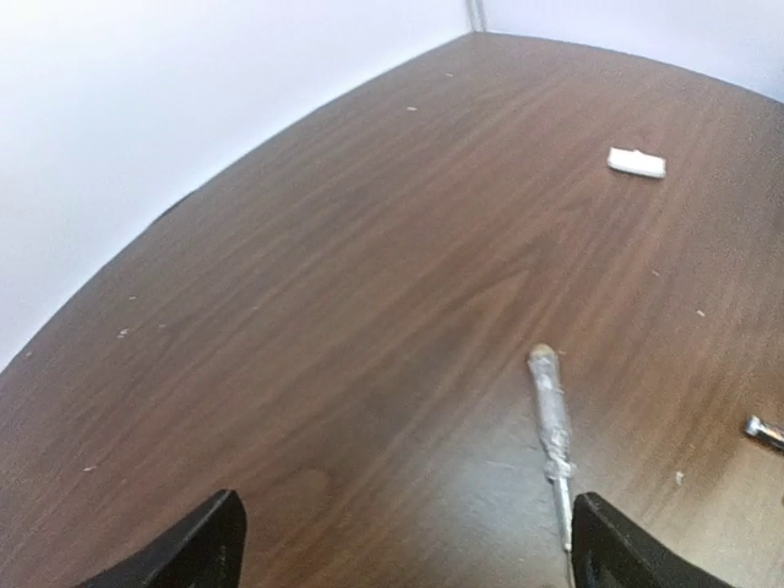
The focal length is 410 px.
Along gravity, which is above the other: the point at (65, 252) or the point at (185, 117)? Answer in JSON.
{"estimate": "point at (185, 117)"}
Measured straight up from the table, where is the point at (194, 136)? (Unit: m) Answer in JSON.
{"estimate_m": 0.057}
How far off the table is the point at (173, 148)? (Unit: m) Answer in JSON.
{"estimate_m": 0.059}
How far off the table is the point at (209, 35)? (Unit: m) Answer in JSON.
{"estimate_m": 0.170}
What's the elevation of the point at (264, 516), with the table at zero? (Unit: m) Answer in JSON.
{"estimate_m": 0.000}
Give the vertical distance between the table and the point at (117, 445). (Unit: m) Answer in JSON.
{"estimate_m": 0.000}
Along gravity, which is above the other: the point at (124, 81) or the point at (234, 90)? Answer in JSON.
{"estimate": "point at (124, 81)"}
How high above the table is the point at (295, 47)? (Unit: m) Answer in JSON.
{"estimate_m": 0.096}
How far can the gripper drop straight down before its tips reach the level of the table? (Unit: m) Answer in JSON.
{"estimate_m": 0.106}
